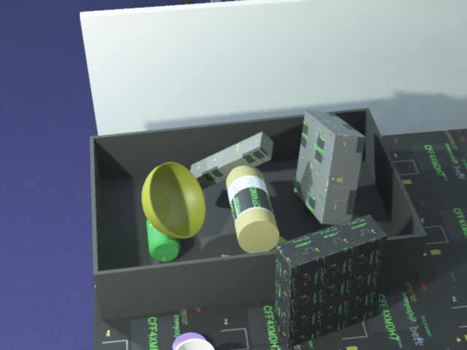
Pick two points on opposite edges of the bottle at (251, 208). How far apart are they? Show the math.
True size ≈ 7.5 cm
Opposite edges: (232, 213), (271, 204)
Size in the image = √((271 - 232)² + (213 - 204)²) = 40 px
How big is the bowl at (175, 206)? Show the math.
True size ≈ 15.2 cm
Opposite edges: (156, 167), (191, 236)
Size in the image = √((191 - 156)² + (236 - 167)²) = 77 px
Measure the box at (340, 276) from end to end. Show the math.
True size ≈ 19.6 cm
Opposite edges: (275, 298), (383, 263)
Size in the image = √((383 - 275)² + (298 - 263)²) = 114 px
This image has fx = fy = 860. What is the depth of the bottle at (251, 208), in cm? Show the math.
Depth = focal length × true size / size in the image = 860 × 7.5 / 40 = 161.2 cm
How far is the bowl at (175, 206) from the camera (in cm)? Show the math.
Depth = focal length × true size / size in the image = 860 × 15.2 / 77 = 169.8 cm
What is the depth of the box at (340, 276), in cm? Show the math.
Depth = focal length × true size / size in the image = 860 × 19.6 / 114 = 147.9 cm
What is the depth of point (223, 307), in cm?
158.8
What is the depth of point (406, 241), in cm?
155.3
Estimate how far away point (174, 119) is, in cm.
216.2
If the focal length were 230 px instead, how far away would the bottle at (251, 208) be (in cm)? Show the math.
Depth = focal length × true size / size in the image = 230 × 7.5 / 40 = 43.1 cm
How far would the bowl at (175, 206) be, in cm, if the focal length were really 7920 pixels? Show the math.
Depth = focal length × true size / size in the image = 7920 × 15.2 / 77 = 1563.4 cm
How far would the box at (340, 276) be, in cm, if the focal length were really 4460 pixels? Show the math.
Depth = focal length × true size / size in the image = 4460 × 19.6 / 114 = 766.8 cm
